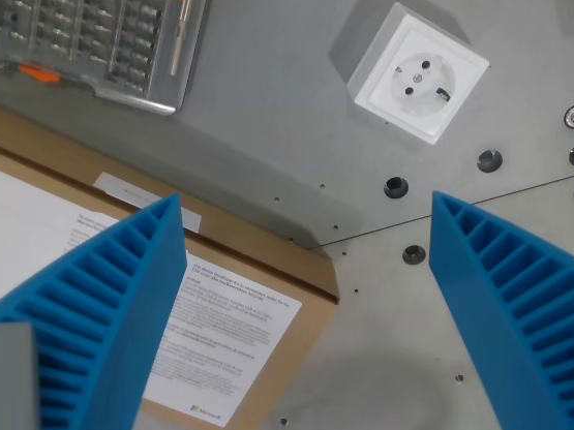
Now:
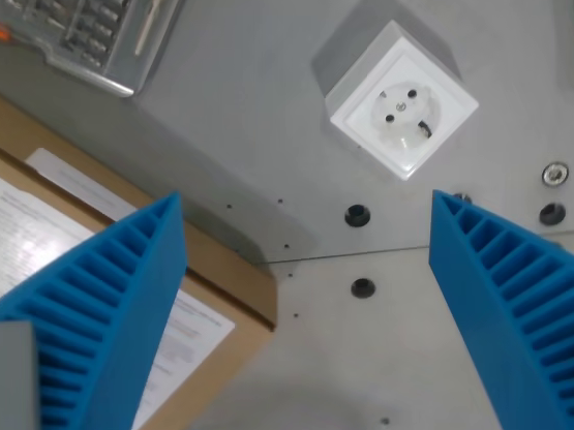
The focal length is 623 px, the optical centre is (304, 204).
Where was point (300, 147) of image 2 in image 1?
[332, 133]
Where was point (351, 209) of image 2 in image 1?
[389, 182]
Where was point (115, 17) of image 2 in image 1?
[148, 44]
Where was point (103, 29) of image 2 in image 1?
[140, 57]
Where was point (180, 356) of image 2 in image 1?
[258, 339]
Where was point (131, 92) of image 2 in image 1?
[173, 109]
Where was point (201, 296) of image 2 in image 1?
[265, 281]
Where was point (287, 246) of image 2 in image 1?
[336, 227]
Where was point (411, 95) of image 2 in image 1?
[424, 66]
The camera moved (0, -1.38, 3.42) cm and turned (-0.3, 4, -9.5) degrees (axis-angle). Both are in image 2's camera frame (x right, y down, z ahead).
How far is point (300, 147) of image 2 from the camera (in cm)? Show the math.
Match in image 1: (332, 133)
Lens distortion: small
With the camera's turn undone = (332, 133) rotated by (0.3, -4, 9.5) degrees = (300, 132)
Shift in y = 132 - 147 = -15 px
Pixels from centre = 132 - 204 = -72 px
Depth = (focal length * move down - pixels from centre * move ahead) / shift = (623 * (-1.38) - (-72) * 3.42) / (-15) = (-859.74 - (-246.24)) / (-15) = -613.5 / (-15) = 40.9 cm
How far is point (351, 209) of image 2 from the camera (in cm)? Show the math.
Match in image 1: (389, 182)
Lens distortion: small
With the camera's turn undone = (389, 182) rotated by (0.3, -4, 9.5) degrees = (348, 190)
Shift in y = 190 - 209 = -19 px
Pixels from centre = 190 - 204 = -14 px
Depth = (focal length * move down - pixels from centre * move ahead) / shift = (623 * (-1.38) - (-14) * 3.42) / (-19) = (-859.74 - (-47.88)) / (-19) = -811.86 / (-19) = 42.7 cm
